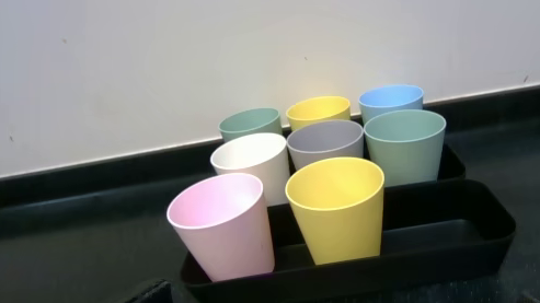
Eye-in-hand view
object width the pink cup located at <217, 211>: 6.8 centimeters
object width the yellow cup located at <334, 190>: 6.7 centimeters
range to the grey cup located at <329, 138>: 39.2 centimeters
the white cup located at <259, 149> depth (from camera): 37.9 centimeters
